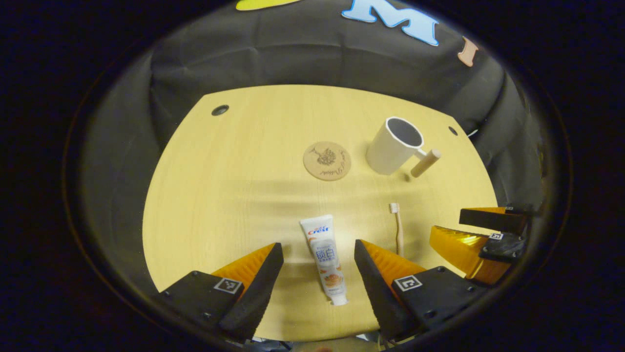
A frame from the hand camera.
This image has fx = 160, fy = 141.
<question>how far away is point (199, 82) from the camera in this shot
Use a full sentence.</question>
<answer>The z-distance from the camera to point (199, 82) is 37.9 centimetres.</answer>
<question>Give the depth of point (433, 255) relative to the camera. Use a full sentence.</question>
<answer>Point (433, 255) appears at a camera distance of 18.4 centimetres.</answer>
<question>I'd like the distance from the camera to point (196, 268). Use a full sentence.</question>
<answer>Point (196, 268) lies at roughly 16.3 centimetres from the camera.</answer>
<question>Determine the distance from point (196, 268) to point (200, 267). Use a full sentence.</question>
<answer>The real-world distance between point (196, 268) and point (200, 267) is approximately 1.2 centimetres.</answer>
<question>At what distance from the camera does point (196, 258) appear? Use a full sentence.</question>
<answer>In camera coordinates, point (196, 258) has a depth of 17.3 centimetres.</answer>
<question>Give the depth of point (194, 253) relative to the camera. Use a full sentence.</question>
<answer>Point (194, 253) has a depth from the camera of 17.6 centimetres.</answer>
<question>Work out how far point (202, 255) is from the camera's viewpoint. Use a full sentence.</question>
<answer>From the lens, point (202, 255) is about 17.7 centimetres away.</answer>
